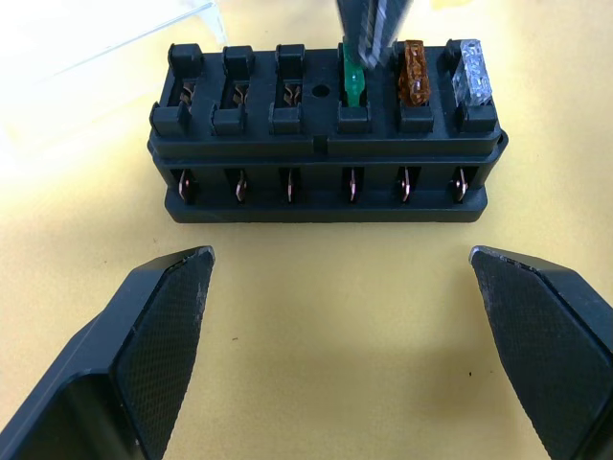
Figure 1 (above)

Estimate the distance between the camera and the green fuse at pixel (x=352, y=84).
It's 3.7 inches away.
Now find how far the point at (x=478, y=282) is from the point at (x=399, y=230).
It comes to 1.0 inches.
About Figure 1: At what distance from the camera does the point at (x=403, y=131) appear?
3.7 inches.
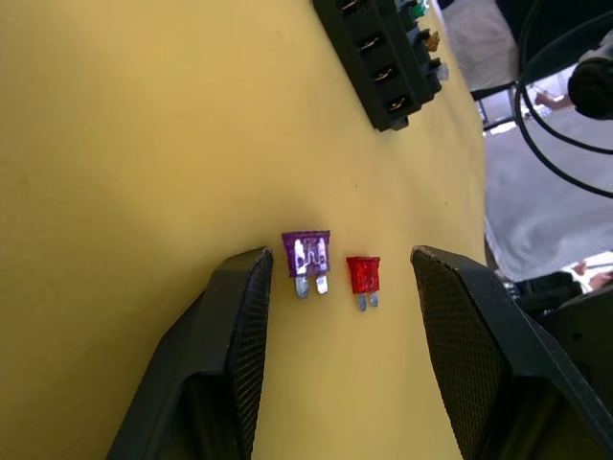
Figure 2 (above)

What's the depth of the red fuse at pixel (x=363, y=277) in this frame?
Depth: 5.1 inches.
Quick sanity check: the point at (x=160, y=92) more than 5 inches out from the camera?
Nope
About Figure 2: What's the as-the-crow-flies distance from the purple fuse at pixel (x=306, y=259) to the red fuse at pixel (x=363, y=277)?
About 1.3 inches apart.
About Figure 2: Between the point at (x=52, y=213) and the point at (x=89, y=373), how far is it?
About 1.1 inches.
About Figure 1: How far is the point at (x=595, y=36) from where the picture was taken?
Looks like 5.7 inches.
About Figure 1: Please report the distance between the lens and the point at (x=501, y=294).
Roughly 3.3 inches.
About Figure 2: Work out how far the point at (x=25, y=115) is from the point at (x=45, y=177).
Close to 0.4 inches.
